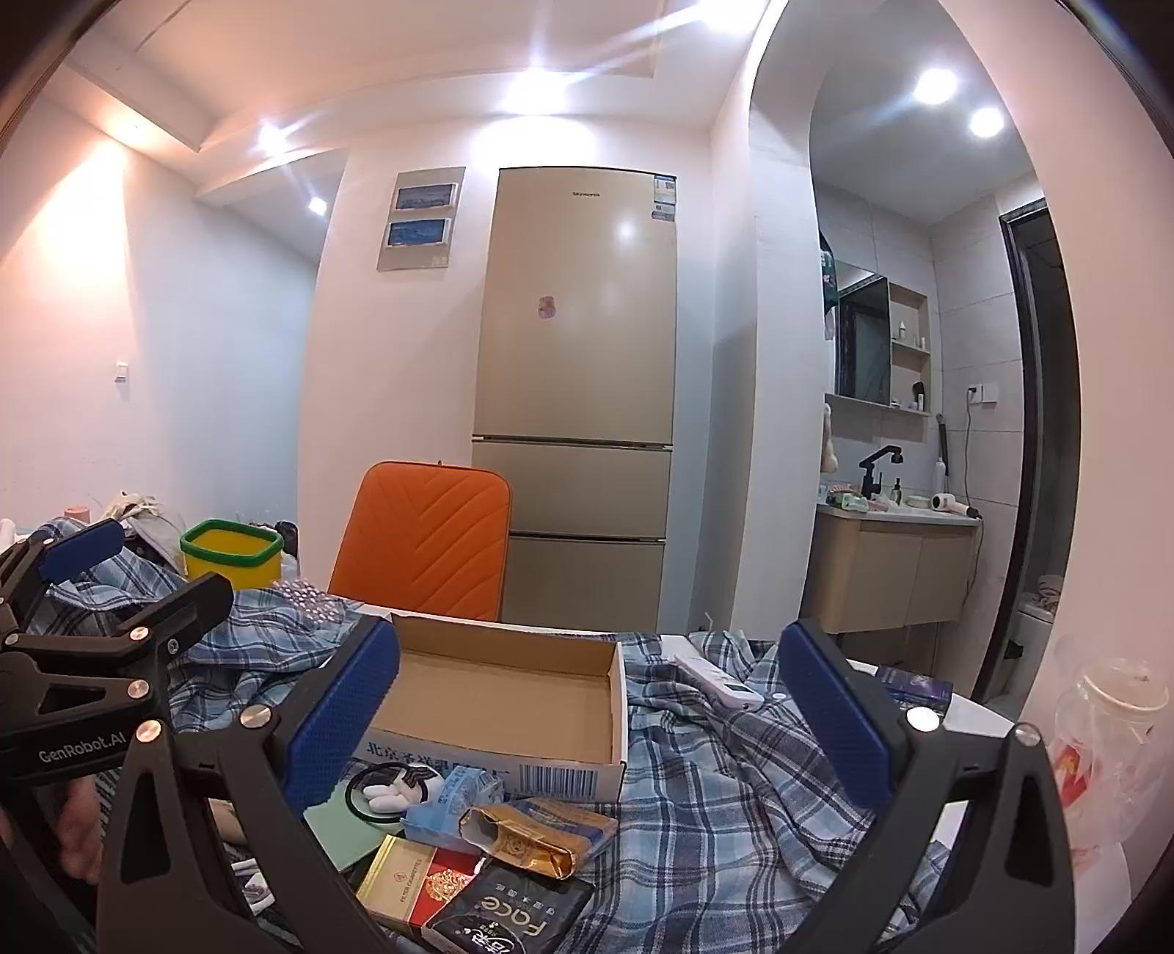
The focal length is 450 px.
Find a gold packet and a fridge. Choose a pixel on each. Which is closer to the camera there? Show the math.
Gold packet: pixel (544, 836), depth ≈ 16.0 cm
Fridge: pixel (577, 359), depth ≈ 113.6 cm
Depths: 16.0 < 113.6
Answer: gold packet
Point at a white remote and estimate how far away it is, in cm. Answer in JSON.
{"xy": [719, 684], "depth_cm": 35.9}
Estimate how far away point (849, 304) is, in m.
1.575
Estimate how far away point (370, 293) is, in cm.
160.2
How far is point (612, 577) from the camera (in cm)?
119.4
